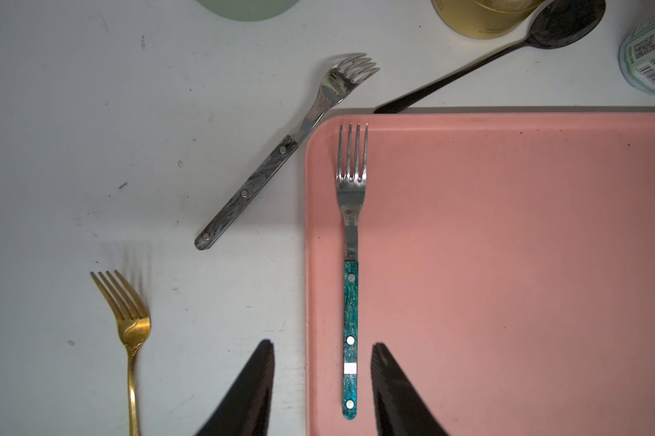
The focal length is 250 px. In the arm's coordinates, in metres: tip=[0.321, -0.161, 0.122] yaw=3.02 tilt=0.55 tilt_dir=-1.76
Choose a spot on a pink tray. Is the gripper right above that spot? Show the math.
Pink tray: pixel (509, 264)
Going straight down, the gripper lands at: (319, 288)
Offset right in the image ≈ 0.160 m
Offset up in the image ≈ 0.018 m
Image right, in the arm's axes = (cos(yaw), sin(yaw)) = (cos(3.02), sin(3.02)) = (-0.993, 0.121)
Image up, in the arm's axes = (-sin(yaw), cos(yaw)) = (-0.121, -0.993)
Move = offset right · image right + offset up · image up = 0.160 · (-0.993, 0.121) + 0.018 · (-0.121, -0.993) = (-0.161, 0.001) m
New position = tip + move = (0.321, -0.161) + (-0.161, 0.001) = (0.160, -0.160) m
Length of the move = √((-0.161)² + 0.001²) = 0.161 m
Lined up (within 0.02 m)? 0.161 ≥ 0.02, so no
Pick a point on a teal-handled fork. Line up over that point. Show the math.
Teal-handled fork: pixel (351, 302)
Going straight down, the gripper lands at: (319, 288)
Offset right in the image ≈ 0.025 m
Offset up in the image ≈ -0.009 m
Image right, in the arm's axes = (cos(yaw), sin(yaw)) = (cos(3.02), sin(3.02)) = (-0.993, 0.121)
Image up, in the arm's axes = (-sin(yaw), cos(yaw)) = (-0.121, -0.993)
Move = offset right · image right + offset up · image up = 0.025 · (-0.993, 0.121) + (-0.009) · (-0.121, -0.993) = (-0.024, 0.012) m
New position = tip + move = (0.321, -0.161) + (-0.024, 0.012) = (0.297, -0.149) m
Length of the move = √((-0.024)² + 0.012²) = 0.027 m
Lined up before moving (within 0.02 m)? 0.027 ≥ 0.02, so no
